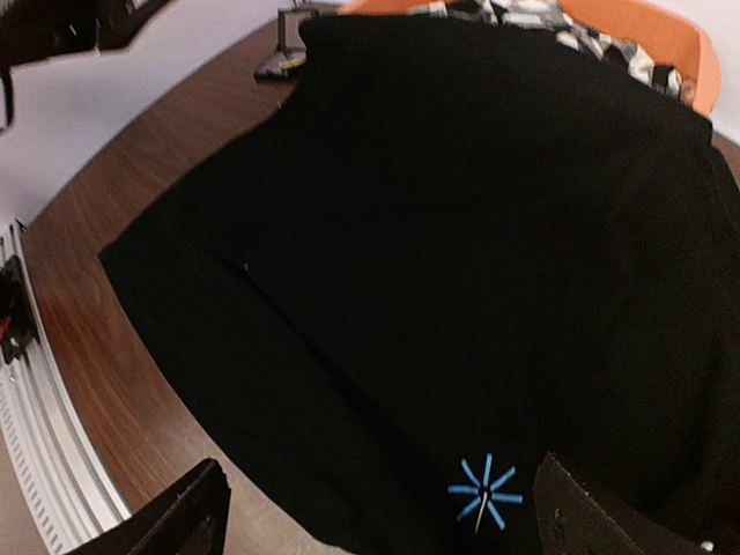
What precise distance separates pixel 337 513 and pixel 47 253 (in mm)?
515

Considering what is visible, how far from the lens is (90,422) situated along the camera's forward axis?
0.286m

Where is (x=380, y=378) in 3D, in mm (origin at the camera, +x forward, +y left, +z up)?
(267, -4, -72)

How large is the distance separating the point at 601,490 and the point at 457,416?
7.25 inches

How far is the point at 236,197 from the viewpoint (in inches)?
15.10

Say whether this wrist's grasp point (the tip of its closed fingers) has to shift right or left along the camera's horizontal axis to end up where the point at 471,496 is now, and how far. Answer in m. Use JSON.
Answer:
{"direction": "right", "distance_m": 0.058}

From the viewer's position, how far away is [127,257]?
0.374m

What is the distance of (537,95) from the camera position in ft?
0.848

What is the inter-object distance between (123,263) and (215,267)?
135 mm

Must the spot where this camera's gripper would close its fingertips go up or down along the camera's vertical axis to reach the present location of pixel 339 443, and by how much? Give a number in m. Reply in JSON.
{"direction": "down", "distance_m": 0.059}

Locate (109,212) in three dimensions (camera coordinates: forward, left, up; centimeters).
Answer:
(42.8, 34.9, 8.2)

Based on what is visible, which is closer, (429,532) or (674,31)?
(429,532)

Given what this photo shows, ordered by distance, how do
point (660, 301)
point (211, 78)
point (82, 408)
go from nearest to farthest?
point (660, 301)
point (82, 408)
point (211, 78)

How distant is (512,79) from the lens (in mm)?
264

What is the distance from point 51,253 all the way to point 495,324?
562 millimetres

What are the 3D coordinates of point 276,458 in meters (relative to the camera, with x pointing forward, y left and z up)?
(0.250, 0.070, -0.129)

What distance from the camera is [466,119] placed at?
1.008 ft

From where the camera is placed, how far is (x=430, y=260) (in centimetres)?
30.7

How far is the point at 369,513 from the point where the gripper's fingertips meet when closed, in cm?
16.2

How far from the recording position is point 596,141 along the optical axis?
0.817 feet

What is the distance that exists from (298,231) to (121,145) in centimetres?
40.6

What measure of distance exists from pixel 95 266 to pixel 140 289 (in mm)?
105

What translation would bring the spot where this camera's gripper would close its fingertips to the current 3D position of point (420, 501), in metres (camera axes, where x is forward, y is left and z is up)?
(0.126, -0.026, -0.088)

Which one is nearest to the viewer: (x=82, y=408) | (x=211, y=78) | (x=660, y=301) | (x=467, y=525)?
(x=467, y=525)

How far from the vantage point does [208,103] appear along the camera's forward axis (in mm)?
506
